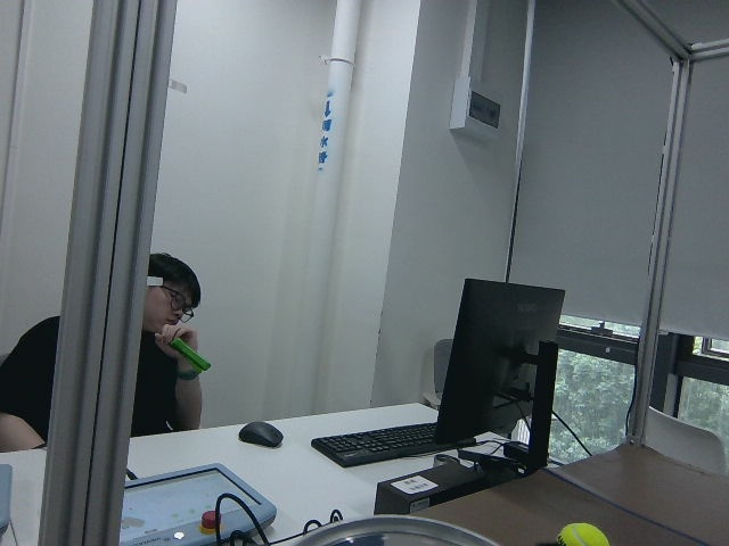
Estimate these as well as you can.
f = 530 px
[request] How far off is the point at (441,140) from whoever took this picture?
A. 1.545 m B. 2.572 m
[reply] B
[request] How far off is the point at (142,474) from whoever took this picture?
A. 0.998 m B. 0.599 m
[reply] A
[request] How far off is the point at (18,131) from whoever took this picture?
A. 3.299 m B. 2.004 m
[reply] B
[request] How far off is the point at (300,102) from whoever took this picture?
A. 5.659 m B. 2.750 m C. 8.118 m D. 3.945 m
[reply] B
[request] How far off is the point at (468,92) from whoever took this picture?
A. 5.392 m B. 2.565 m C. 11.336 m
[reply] B
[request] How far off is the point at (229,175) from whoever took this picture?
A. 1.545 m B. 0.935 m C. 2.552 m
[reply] C
